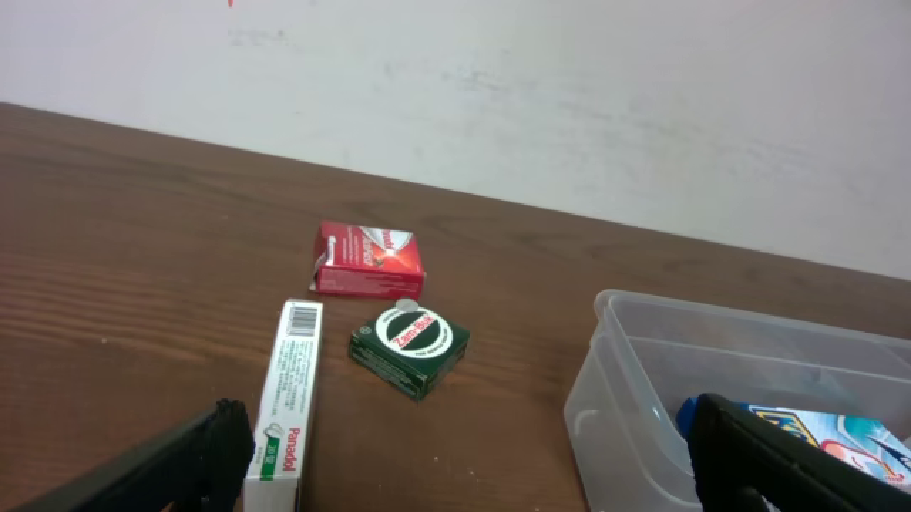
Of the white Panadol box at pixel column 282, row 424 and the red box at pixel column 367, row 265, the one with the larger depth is the red box.
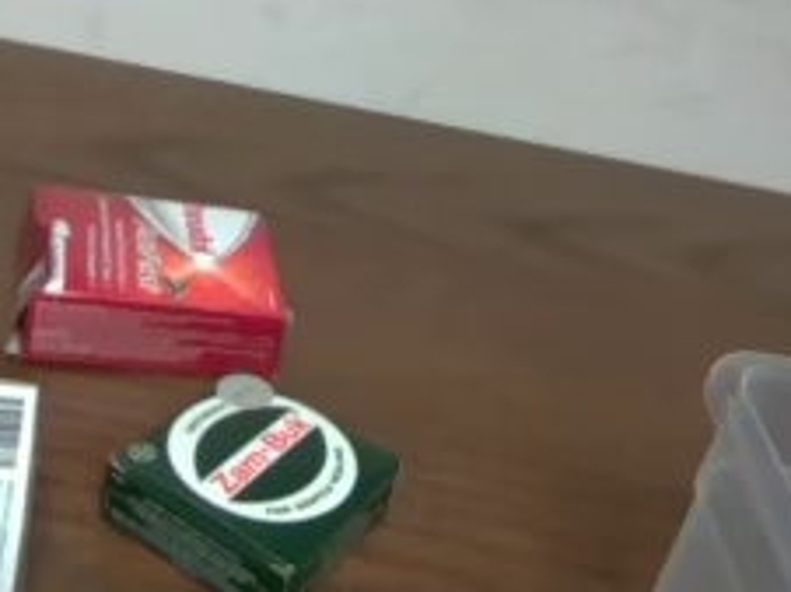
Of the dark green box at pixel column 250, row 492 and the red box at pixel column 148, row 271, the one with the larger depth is the red box.
